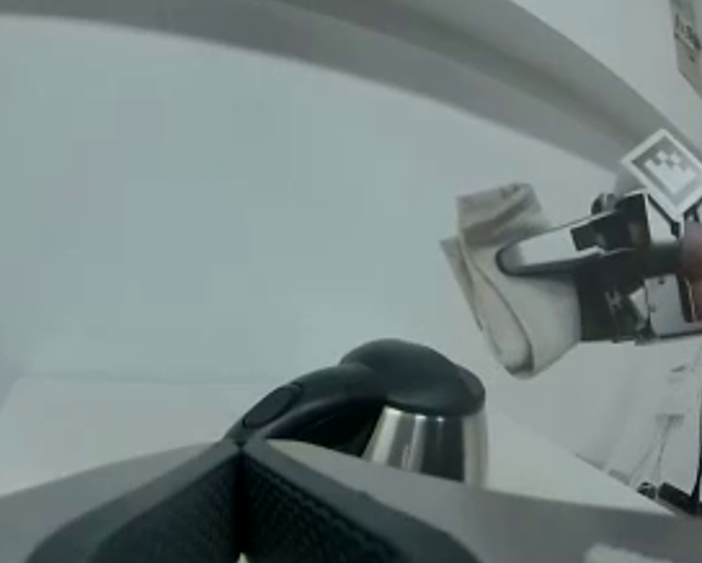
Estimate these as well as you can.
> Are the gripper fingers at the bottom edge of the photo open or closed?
The gripper's fingers are closed, with their tips touching.
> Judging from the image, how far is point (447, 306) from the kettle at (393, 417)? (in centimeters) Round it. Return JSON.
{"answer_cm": 64}
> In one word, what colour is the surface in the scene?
White
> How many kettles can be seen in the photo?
Just one
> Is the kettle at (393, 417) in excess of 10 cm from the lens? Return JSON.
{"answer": true}
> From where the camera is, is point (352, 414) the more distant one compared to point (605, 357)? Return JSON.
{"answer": false}
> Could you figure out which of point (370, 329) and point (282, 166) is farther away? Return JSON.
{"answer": "point (370, 329)"}
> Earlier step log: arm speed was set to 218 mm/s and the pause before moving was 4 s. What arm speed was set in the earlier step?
218 mm/s
